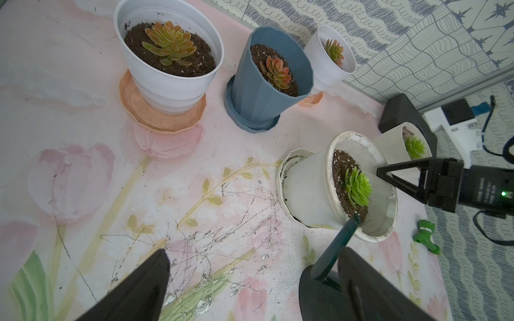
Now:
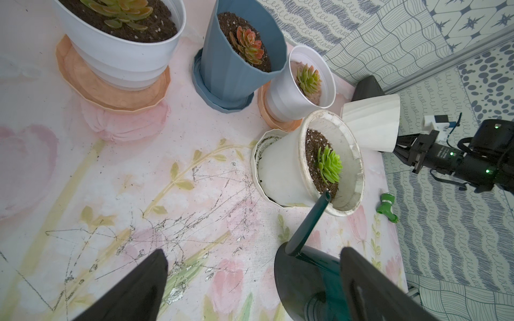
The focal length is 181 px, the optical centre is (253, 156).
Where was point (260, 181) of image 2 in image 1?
[285, 200]
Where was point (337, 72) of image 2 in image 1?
[364, 91]
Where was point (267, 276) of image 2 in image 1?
[291, 299]
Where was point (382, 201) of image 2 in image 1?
[420, 228]
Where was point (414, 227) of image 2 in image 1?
[462, 261]
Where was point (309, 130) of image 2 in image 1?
[336, 151]
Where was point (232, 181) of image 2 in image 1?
[258, 198]
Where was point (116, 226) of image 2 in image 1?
[155, 235]
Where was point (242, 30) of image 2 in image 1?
[271, 59]
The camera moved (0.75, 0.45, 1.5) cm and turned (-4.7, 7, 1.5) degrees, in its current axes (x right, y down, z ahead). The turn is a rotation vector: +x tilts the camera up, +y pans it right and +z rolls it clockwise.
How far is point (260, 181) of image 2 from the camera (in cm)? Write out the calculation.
Same point in image 1: (285, 200)
Lens distortion: small
With the camera's turn undone = (285, 200) rotated by (4.7, -7, -1.5) degrees = (263, 183)
Parallax in x = 263 - 260 = 3 px, too small to triangulate
Depth by eye ≈ 36.8 cm
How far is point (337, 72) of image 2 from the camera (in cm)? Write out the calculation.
Same point in image 1: (364, 91)
Lens distortion: small, but non-square pixels can throw off triangulation
Depth by eye ≈ 72.5 cm
